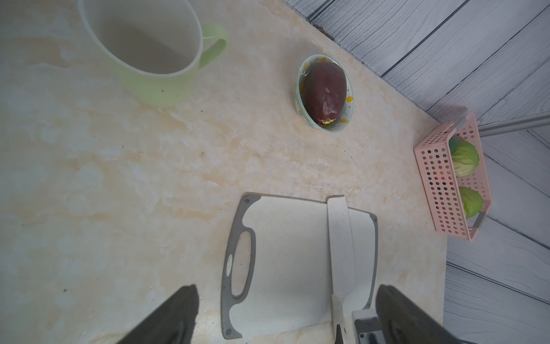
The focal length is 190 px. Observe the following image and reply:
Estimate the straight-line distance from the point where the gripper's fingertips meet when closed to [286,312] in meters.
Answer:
0.281

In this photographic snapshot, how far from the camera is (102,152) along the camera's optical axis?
216mm

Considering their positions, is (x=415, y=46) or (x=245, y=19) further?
(x=415, y=46)

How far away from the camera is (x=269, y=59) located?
32.7 centimetres

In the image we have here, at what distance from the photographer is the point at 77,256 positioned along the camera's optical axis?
0.666 ft

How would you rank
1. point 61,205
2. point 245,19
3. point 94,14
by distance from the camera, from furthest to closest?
point 245,19
point 61,205
point 94,14

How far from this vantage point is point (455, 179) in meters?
0.487

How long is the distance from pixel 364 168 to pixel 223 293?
1.193ft

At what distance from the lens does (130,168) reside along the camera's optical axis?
227 mm

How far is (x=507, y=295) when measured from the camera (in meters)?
0.709

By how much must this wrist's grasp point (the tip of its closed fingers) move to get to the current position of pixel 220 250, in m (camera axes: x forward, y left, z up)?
(0.181, 0.085, -0.045)

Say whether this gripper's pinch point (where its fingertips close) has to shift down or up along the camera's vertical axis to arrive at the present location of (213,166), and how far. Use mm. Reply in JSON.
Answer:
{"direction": "up", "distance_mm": 66}

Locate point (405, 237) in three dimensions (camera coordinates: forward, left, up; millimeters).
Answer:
(510, -332, -145)

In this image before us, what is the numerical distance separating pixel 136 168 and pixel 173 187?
4.4cm

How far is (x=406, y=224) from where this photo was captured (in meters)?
0.515

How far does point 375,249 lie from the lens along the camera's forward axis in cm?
44.7

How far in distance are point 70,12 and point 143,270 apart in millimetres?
278

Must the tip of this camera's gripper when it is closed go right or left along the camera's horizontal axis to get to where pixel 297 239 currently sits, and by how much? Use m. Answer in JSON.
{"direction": "right", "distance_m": 0.032}

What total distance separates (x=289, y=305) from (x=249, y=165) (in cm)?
23.3

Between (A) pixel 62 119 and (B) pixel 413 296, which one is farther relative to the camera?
(B) pixel 413 296

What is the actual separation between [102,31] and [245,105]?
6.77 inches

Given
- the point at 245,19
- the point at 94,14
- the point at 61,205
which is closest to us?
the point at 94,14

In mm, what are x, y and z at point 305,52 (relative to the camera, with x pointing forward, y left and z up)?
(365, -48, 224)

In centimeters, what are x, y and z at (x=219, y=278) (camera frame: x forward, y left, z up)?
(27.4, 8.6, -13.2)

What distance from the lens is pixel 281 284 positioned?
0.322 m

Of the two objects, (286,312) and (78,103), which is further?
(286,312)

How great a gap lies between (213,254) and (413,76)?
60.0 centimetres
